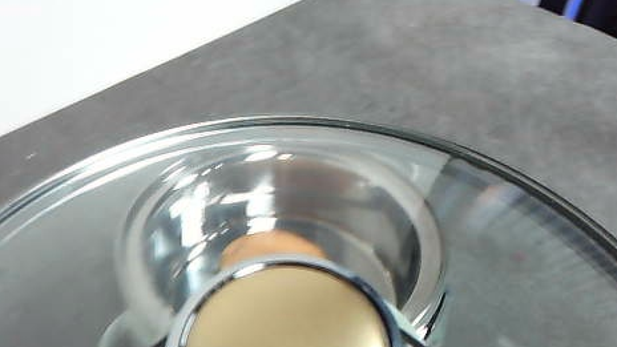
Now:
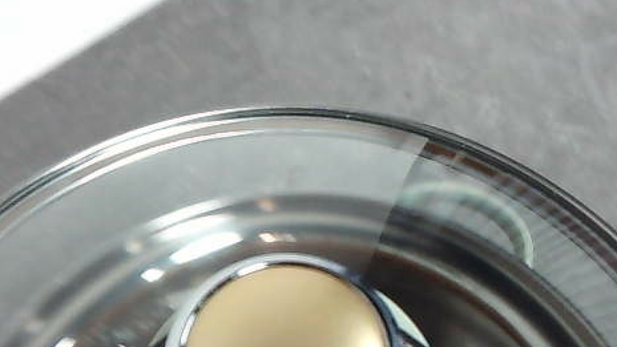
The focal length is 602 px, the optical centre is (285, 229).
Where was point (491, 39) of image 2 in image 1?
[456, 80]
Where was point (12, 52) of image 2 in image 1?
[134, 52]
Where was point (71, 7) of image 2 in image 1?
[175, 27]
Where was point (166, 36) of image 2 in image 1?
[235, 54]
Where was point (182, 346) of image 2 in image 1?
moved
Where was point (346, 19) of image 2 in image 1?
[359, 57]
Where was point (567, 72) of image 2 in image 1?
[501, 106]
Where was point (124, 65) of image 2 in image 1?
[204, 70]
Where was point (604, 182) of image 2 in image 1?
hidden
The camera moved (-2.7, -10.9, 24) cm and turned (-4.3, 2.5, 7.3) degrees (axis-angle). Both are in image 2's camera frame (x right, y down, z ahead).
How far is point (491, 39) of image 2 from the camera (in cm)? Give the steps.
Match in image 1: (456, 80)
Lens distortion: small
Without the rotation = (456, 80) rotated by (4.3, -2.5, -7.3) degrees = (408, 14)
Disparity in x = 408 − 491 = -83 px
Pixels from centre = 408 − 285 = 123 px
Depth = (focal length × move right − pixels from centre × move ahead) / disparity = (602 × (-2.7) − 123 × 24) / (-83) = (-1625.4 − 2952) / (-83) = -4577.4 / (-83) = 55.1 cm
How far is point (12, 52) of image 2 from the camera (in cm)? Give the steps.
Match in image 1: (134, 52)
Lens distortion: small
Without the rotation = (134, 52) rotated by (4.3, -2.5, -7.3) degrees = (77, 23)
Disparity in x = 77 − 12 = 65 px
Pixels from centre = 77 − 285 = -208 px
Depth = (focal length × move right − pixels from centre × move ahead) / disparity = (602 × (-2.7) − (-208) × 24) / 65 = (-1625.4 − (-4992)) / 65 = 3366.6 / 65 = 51.8 cm
